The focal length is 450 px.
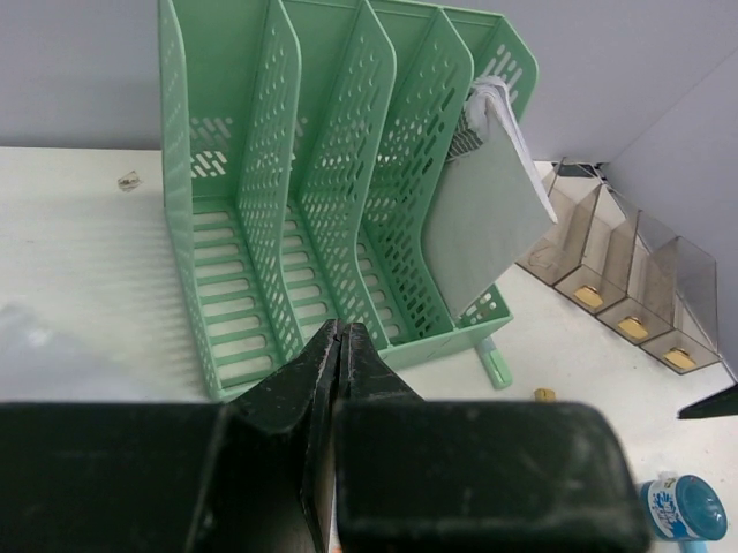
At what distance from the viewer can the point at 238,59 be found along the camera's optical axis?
0.376 metres

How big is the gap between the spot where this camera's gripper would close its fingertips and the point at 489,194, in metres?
0.290

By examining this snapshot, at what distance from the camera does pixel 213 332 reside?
474 millimetres

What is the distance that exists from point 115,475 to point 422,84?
0.478 m

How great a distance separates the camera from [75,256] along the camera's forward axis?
0.467 metres

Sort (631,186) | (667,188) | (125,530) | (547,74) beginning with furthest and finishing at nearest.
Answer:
(631,186) → (667,188) → (547,74) → (125,530)

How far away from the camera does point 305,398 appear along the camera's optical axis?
8.3 centimetres

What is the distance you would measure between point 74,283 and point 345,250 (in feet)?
0.909

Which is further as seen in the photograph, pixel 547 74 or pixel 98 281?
pixel 547 74

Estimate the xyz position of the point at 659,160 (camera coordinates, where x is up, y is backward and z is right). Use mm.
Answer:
(227, -846, 564)

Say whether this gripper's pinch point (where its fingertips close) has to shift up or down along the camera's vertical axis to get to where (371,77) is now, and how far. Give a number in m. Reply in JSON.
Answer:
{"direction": "up", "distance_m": 0.190}

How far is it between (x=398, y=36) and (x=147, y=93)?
0.945ft

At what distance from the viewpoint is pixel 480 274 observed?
42.3cm

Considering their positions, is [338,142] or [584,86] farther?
[584,86]

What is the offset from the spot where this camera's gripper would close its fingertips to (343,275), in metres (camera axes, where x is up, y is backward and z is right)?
(0.022, -0.351, -0.014)

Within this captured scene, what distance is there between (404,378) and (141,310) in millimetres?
294

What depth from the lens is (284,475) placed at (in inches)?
1.99

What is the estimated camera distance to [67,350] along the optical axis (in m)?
0.421

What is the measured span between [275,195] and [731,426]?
73.0cm

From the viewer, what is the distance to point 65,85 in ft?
1.536

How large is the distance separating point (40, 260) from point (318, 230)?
0.952 feet

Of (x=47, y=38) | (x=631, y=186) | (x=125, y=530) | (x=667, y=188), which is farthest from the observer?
(x=631, y=186)

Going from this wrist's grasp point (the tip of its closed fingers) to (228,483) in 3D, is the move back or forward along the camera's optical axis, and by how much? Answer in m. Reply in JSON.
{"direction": "back", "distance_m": 0.112}

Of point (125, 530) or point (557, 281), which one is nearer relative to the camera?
point (125, 530)

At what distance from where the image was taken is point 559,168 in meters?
0.844

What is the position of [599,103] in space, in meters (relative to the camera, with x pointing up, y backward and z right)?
(0.297, -0.749, 0.399)

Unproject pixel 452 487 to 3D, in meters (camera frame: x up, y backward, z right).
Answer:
(-0.014, -0.030, 0.006)
